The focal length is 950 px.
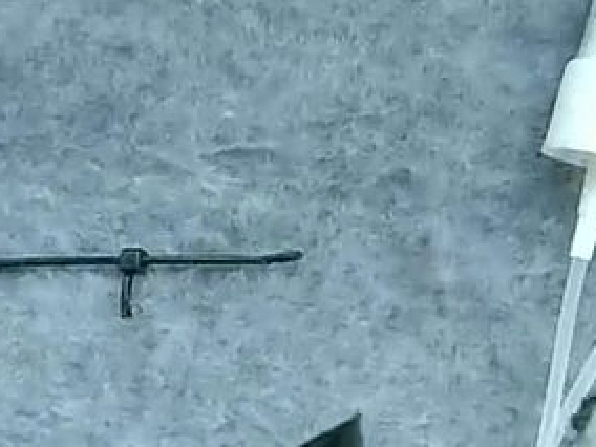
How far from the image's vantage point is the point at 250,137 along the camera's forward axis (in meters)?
0.191

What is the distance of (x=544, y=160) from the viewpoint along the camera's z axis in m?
0.181

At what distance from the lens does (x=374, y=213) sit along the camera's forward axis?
0.614 ft

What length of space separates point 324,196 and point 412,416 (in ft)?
0.156

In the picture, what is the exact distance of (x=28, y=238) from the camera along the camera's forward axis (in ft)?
0.661

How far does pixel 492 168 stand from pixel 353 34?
0.037 metres

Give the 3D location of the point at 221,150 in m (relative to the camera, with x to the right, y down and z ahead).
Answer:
(-0.015, -0.014, 0.193)

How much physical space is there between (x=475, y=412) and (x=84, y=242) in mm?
87

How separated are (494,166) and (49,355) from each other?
0.326 ft

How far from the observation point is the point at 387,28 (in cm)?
18.5

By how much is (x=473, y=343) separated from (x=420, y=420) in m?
0.019

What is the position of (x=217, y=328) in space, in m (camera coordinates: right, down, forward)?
(-0.016, 0.021, 0.194)

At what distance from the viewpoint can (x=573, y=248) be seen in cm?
16.9

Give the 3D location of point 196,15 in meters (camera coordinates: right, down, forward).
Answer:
(-0.019, -0.040, 0.192)

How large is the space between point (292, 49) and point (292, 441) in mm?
78

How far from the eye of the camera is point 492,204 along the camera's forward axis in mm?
183

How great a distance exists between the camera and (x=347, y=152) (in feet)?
0.616

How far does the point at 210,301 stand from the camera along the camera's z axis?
0.637 feet
